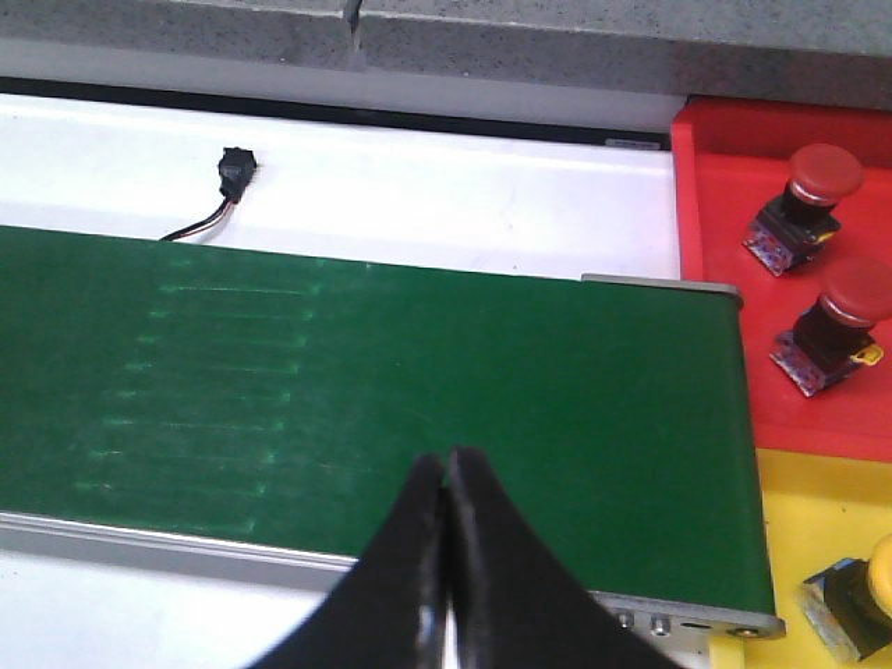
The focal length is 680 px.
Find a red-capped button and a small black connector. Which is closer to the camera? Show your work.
Red-capped button: at (828, 173), depth ≈ 36.6 cm
Small black connector: at (237, 166), depth ≈ 47.1 cm
Comparison: 36.6 < 47.1
Closer: red-capped button
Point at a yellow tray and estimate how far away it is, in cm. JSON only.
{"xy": [828, 505], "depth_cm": 34.5}
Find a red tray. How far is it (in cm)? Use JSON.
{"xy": [732, 145], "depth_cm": 46.9}
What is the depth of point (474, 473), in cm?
10.5
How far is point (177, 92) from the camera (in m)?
0.521
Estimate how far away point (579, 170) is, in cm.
47.8
